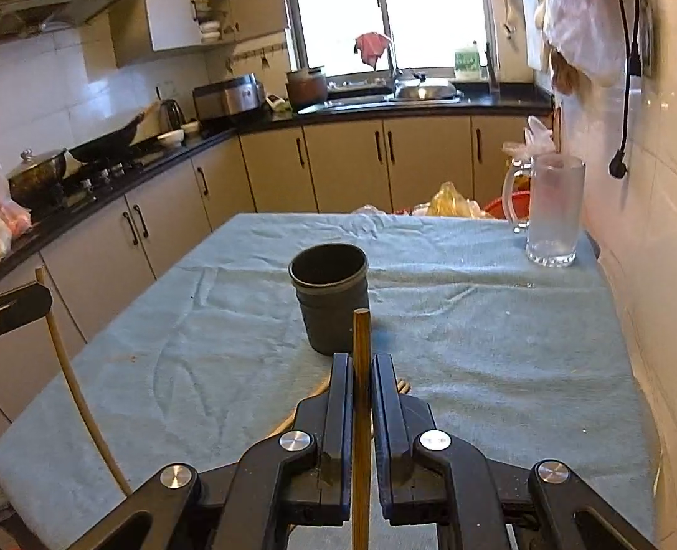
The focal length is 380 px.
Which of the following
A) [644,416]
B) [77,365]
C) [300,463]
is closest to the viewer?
[300,463]

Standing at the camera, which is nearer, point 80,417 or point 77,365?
point 80,417

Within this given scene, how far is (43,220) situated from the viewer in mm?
963

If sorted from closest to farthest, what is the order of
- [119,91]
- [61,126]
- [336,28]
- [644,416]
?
[644,416]
[61,126]
[119,91]
[336,28]

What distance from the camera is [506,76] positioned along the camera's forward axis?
158.5cm

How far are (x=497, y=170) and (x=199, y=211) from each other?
1.240 meters

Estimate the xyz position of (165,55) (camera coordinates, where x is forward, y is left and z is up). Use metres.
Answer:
(1.614, 0.921, 1.138)

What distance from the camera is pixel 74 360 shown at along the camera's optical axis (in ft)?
1.471

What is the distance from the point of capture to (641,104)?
440 mm

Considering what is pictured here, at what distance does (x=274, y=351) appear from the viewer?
432 millimetres

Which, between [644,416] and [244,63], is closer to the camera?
[644,416]

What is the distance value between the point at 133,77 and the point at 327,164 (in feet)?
3.804

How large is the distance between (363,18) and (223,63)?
897mm

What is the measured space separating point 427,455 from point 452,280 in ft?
1.451

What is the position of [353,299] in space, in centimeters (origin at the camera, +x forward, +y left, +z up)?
(37.8, -1.5, -2.5)

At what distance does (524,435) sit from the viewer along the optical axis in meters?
0.284

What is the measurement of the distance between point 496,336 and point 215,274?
0.432 m

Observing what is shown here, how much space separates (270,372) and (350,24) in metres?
2.097

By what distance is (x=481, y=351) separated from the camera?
0.380m

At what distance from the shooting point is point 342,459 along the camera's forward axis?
7.6 cm

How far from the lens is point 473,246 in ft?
1.848

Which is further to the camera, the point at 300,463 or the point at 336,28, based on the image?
the point at 336,28

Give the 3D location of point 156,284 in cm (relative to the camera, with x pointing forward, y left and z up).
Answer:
(60.1, 31.1, -1.8)
